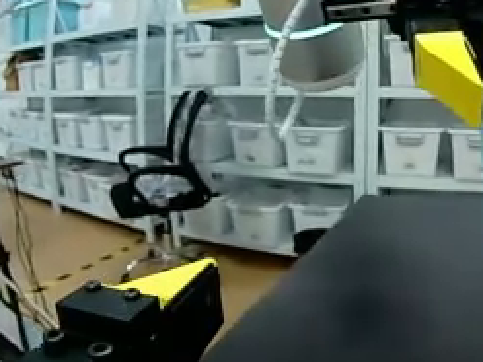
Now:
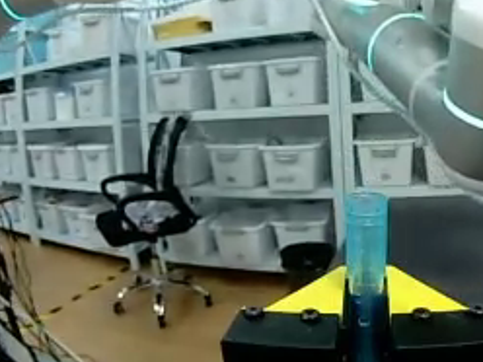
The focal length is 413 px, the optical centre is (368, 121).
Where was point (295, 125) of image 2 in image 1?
[319, 106]
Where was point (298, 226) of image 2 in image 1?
[317, 211]
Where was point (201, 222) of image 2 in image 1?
[217, 200]
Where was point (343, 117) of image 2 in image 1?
[370, 101]
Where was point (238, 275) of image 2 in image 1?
[250, 256]
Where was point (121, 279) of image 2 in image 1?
[134, 251]
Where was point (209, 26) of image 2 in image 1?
[238, 0]
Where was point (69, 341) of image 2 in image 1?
hidden
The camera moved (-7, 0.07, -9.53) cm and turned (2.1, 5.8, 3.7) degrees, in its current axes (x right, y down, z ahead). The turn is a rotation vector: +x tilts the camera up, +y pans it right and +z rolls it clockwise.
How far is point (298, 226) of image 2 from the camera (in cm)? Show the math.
Same point in image 1: (317, 211)
Lens distortion: small
Without the rotation = (317, 211) rotated by (-2.1, -5.8, -3.7) degrees = (280, 233)
Disparity in x = 280 − 298 = -18 px
Pixels from centre = 280 − 368 = -88 px
Depth = (focal length × move right − pixels from centre × move ahead) / disparity = (413 × (-7) − (-88) × (-9.53)) / (-18) = (-2891 − 838.64) / (-18) = -3729.64 / (-18) = 207.2 cm
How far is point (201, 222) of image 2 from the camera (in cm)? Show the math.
Same point in image 1: (217, 200)
Lens distortion: too large to triangulate
Depth by eye ≈ 213.0 cm
